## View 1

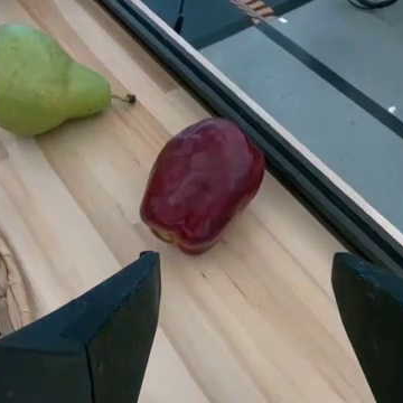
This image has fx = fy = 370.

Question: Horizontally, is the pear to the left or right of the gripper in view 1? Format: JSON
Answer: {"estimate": "left"}

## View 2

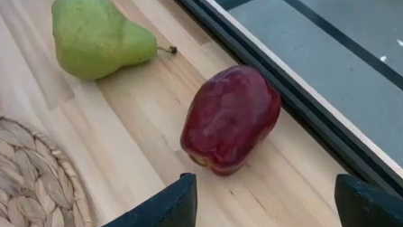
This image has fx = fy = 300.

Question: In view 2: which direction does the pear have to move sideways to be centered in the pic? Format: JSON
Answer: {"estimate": "right"}

